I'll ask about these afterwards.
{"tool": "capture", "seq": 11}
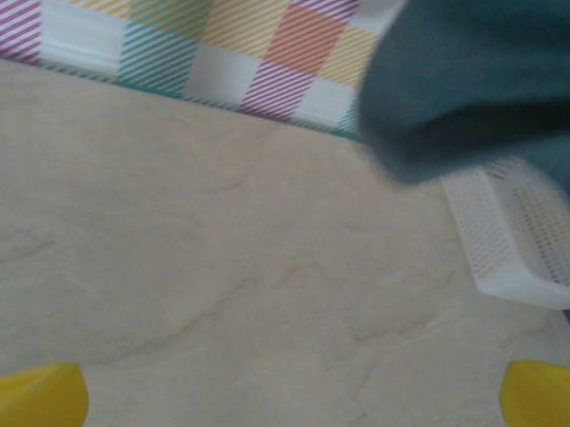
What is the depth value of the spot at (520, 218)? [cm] Around 80 centimetres.
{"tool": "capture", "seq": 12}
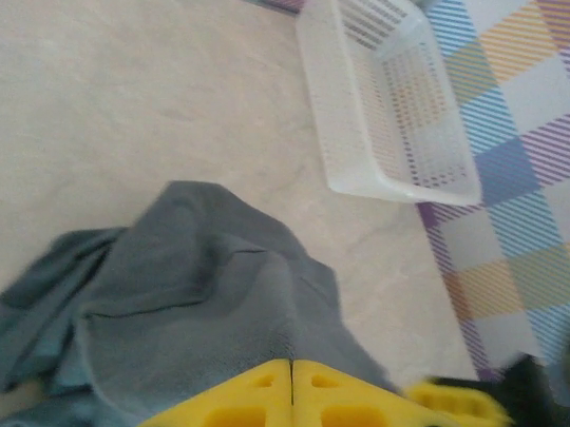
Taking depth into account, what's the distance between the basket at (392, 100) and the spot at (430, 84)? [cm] Somewhere around 7 centimetres.
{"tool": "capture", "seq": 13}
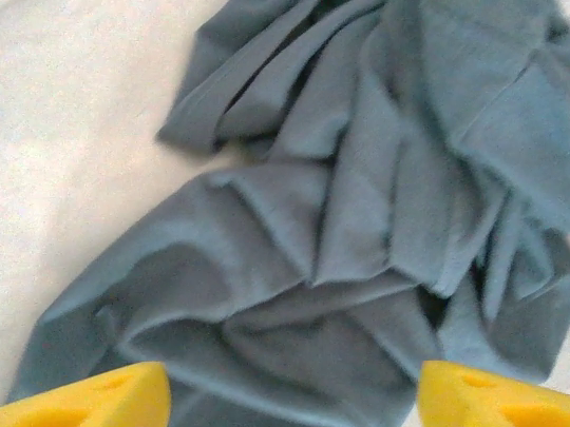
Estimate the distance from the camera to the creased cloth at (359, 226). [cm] 18 centimetres from the camera.
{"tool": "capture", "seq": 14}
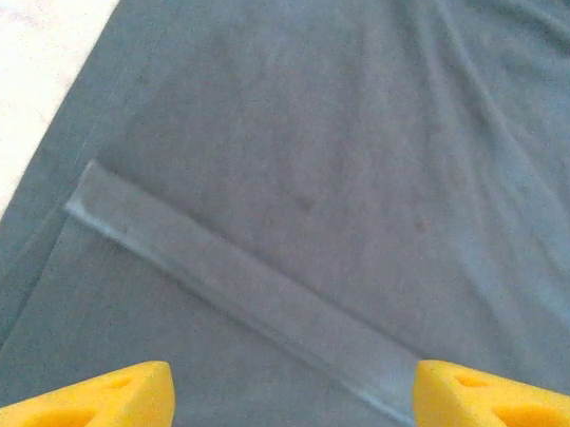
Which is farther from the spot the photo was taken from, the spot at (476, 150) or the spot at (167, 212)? The spot at (476, 150).
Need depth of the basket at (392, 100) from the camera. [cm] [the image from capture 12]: The basket at (392, 100) sits about 72 centimetres away.
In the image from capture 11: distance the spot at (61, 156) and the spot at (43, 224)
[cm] Just about 8 centimetres.
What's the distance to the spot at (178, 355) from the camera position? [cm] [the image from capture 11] 37 centimetres, roughly.
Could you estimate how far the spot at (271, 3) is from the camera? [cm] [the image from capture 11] Somewhere near 50 centimetres.
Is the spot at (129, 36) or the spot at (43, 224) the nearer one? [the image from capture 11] The spot at (43, 224).
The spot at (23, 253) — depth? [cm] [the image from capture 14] 16 centimetres.
